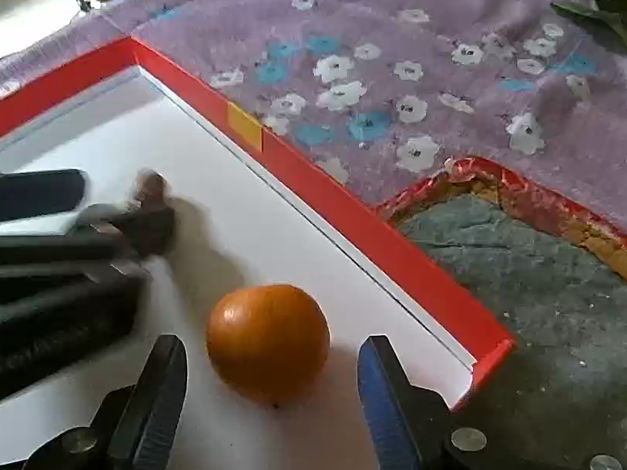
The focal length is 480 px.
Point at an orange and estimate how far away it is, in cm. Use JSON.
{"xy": [266, 340], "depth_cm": 11.2}
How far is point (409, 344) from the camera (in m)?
0.145
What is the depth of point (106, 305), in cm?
9.7
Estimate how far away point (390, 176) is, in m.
0.199
